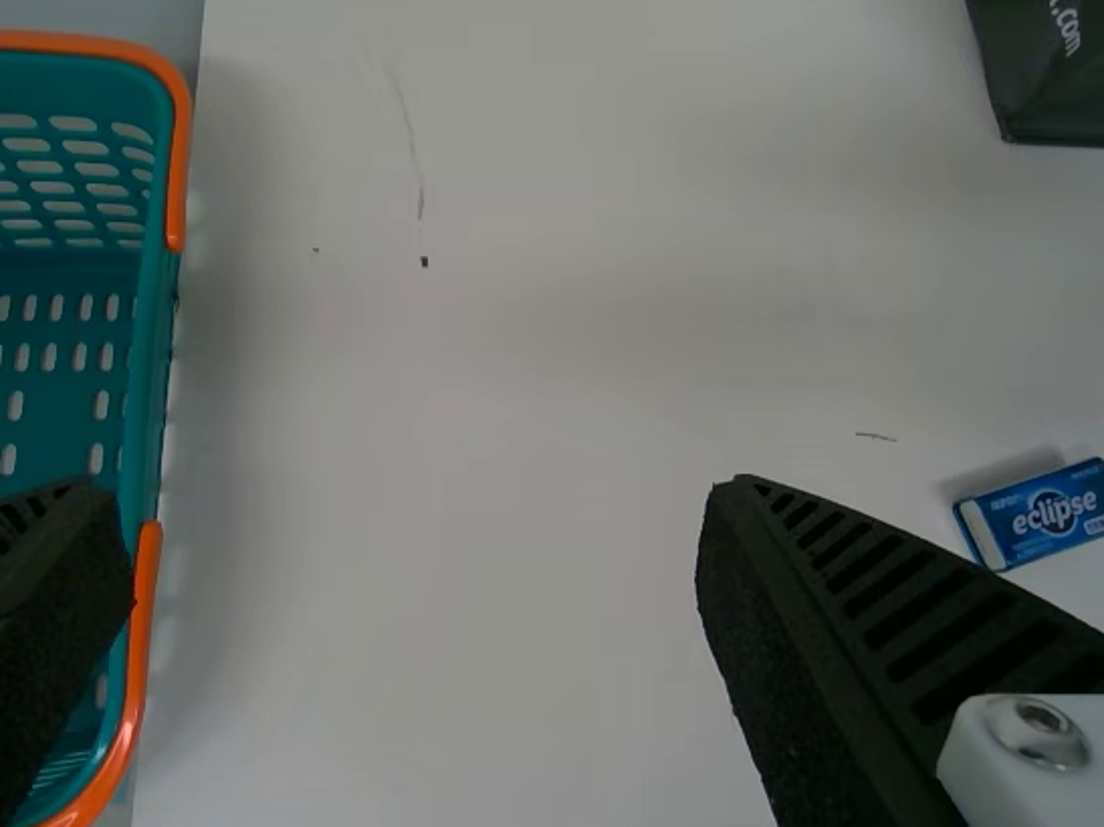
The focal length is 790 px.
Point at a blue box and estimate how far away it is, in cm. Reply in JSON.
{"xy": [1040, 517], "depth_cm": 38.0}
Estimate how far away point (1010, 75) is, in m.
0.472
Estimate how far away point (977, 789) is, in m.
0.062
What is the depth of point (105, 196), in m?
0.474
